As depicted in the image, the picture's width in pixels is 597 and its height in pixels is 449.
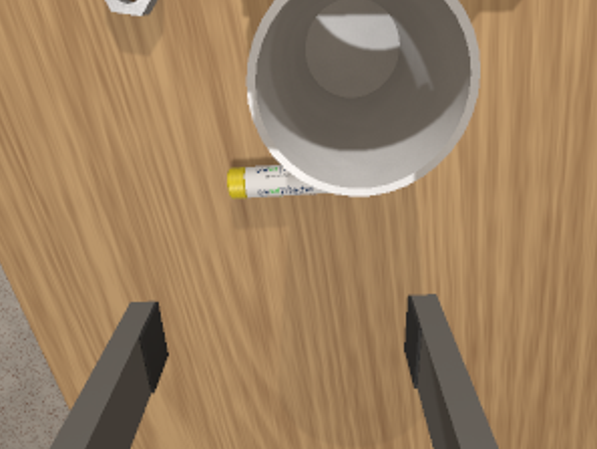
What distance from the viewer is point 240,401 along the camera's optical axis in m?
0.383

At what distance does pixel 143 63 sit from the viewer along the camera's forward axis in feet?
0.945

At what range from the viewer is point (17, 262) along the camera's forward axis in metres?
0.345

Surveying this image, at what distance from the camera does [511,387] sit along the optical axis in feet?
1.190

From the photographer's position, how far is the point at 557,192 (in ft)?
0.993

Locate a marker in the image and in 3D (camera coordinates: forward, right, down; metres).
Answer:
[266,182], at (0.293, -0.018, -0.023)

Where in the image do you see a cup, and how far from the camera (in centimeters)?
(362, 75), 27.9 centimeters

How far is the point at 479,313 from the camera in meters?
0.339

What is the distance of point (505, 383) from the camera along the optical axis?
362 mm

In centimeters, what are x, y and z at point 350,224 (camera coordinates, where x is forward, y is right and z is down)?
(31.9, 3.2, 0.1)

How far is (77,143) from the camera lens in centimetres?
30.9
